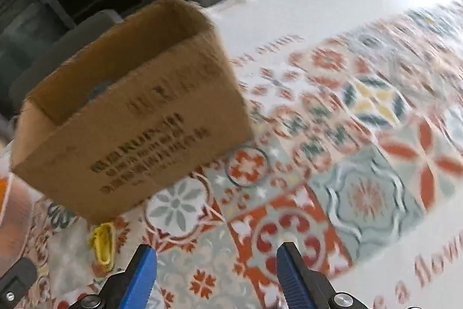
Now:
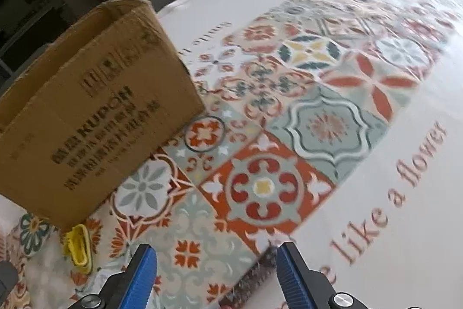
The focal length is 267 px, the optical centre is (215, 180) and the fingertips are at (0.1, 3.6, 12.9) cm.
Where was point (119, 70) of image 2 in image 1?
[172, 98]
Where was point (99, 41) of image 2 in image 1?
[154, 66]
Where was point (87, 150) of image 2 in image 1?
[127, 164]
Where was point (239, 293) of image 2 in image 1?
out of view
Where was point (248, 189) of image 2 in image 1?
[273, 241]
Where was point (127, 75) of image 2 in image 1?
[179, 103]
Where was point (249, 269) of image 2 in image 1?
out of view
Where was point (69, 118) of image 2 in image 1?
[113, 136]
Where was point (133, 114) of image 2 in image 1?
[179, 138]
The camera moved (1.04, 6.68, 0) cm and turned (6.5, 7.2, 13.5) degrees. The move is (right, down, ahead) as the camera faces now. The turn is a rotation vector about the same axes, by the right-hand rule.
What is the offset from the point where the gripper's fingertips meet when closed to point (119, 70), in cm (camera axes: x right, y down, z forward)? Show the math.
Same point in image 1: (172, 98)
Lens distortion: too large to triangulate
Depth by eye ≈ 21.6 cm
Right of the camera ≈ -8.7 cm
Down from the camera ≈ -9.9 cm
Offset = (right, down, depth) − fingertips = (-8.7, -9.9, 21.6) − (0.1, 3.6, 12.9) = (-8.8, -13.5, 8.7) cm
Between the fingers? no
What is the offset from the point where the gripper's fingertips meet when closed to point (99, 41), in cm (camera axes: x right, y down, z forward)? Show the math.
Same point in image 1: (154, 66)
Lens distortion: too large to triangulate
Depth by eye ≈ 18.7 cm
Right of the camera ≈ -9.7 cm
Down from the camera ≈ -11.7 cm
Offset = (right, down, depth) − fingertips = (-9.7, -11.7, 18.7) − (0.1, 3.6, 12.9) = (-9.8, -15.3, 5.8) cm
Between the fingers? no
